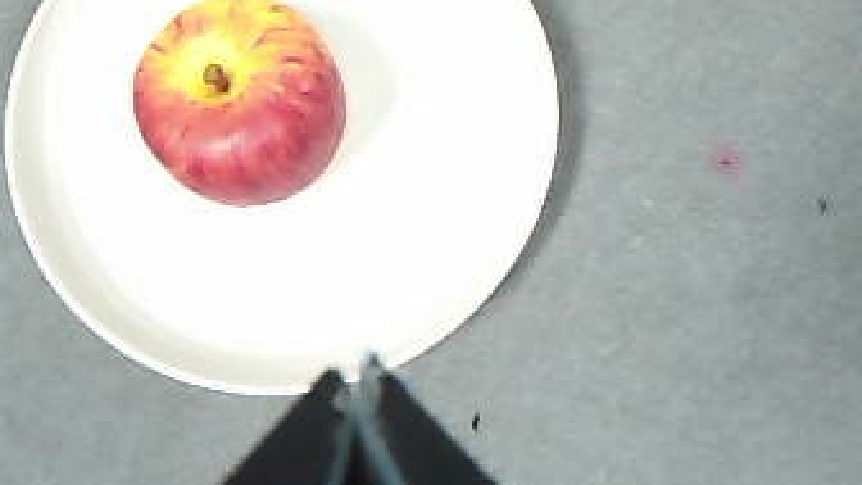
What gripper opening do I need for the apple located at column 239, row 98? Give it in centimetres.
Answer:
Roughly 6.8 centimetres.
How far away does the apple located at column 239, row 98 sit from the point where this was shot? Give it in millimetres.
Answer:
384 millimetres.
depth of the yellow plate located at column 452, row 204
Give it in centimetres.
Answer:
Roughly 43.4 centimetres from the viewpoint.
